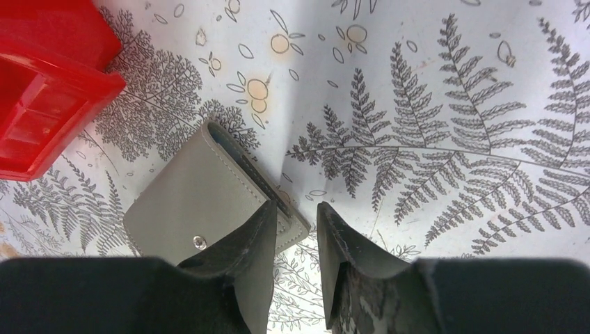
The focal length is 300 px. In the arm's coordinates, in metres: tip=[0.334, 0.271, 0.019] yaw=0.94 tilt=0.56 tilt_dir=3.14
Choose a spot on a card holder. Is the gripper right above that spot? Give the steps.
Card holder: pixel (211, 187)
Spot straight below the gripper: (305, 194)
Gap right in the picture ≈ -0.046 m
Gap up in the picture ≈ 0.005 m
Picture right, in the arm's axes = (cos(yaw), sin(yaw)) = (cos(0.94), sin(0.94)) = (0.590, 0.808)
Picture up, in the arm's axes = (-sin(yaw), cos(yaw)) = (-0.808, 0.590)
Move = gap right × picture right + gap up × picture up = -0.046 × (0.590, 0.808) + 0.005 × (-0.808, 0.590) = (-0.031, -0.034) m
Target = tip + move = (0.334, 0.271) + (-0.031, -0.034) = (0.303, 0.237) m
Length of the move = √((-0.031)² + (-0.034)²) = 0.046 m
Lined up (within 0.02 m)? 0.046 ≥ 0.02, so no
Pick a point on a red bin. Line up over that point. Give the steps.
Red bin: pixel (60, 44)
Spot straight below the gripper: (305, 194)
Gap right in the picture ≈ -0.106 m
Gap up in the picture ≈ 0.075 m
Picture right, in the arm's axes = (cos(yaw), sin(yaw)) = (cos(0.94), sin(0.94)) = (0.590, 0.808)
Picture up, in the arm's axes = (-sin(yaw), cos(yaw)) = (-0.808, 0.590)
Move = gap right × picture right + gap up × picture up = -0.106 × (0.590, 0.808) + 0.075 × (-0.808, 0.590) = (-0.123, -0.041) m
Target = tip + move = (0.334, 0.271) + (-0.123, -0.041) = (0.211, 0.230) m
Length of the move = √((-0.123)² + (-0.041)²) = 0.130 m
Lined up before the move (within 0.02 m)? 0.130 ≥ 0.02, so no
